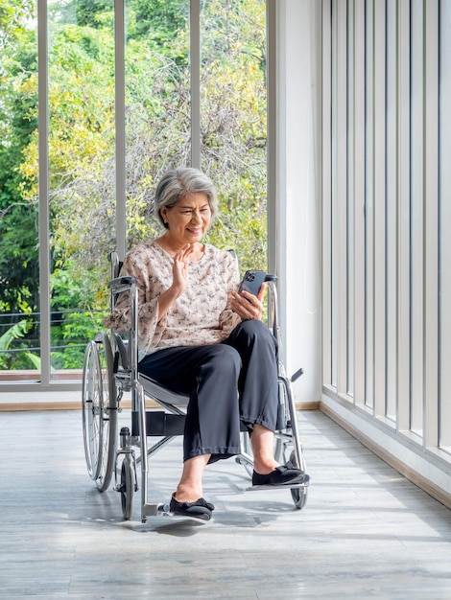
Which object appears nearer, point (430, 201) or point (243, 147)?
point (430, 201)

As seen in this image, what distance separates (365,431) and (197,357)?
136 cm

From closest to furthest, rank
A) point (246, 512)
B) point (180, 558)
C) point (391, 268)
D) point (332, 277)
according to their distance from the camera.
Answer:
point (180, 558), point (246, 512), point (391, 268), point (332, 277)

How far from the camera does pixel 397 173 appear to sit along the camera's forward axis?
3365 millimetres

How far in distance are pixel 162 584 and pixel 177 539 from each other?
1.23 feet

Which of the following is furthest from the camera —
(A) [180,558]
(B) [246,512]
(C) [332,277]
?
(C) [332,277]

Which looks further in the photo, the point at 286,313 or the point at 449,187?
the point at 286,313

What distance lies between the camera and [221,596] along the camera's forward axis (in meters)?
2.07

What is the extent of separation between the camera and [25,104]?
4.89 metres

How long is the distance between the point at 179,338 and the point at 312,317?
6.45 ft

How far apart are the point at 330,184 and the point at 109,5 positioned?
5.19ft

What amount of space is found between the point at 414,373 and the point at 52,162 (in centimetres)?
253

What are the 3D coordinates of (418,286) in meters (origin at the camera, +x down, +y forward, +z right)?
(-0.05, 3.23, 0.70)

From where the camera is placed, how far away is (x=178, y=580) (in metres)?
2.19

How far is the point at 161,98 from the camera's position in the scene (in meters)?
4.94

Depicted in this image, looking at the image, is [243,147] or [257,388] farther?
[243,147]

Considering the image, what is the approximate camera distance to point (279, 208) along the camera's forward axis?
492 cm

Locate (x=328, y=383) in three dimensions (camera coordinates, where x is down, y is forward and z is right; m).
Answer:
(0.45, 4.78, 0.56)

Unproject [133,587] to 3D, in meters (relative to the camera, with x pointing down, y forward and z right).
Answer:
(0.69, 2.13, -0.22)

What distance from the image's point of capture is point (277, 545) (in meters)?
2.46

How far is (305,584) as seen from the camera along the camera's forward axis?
214cm

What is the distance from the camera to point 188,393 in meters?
2.83

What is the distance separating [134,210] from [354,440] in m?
1.86
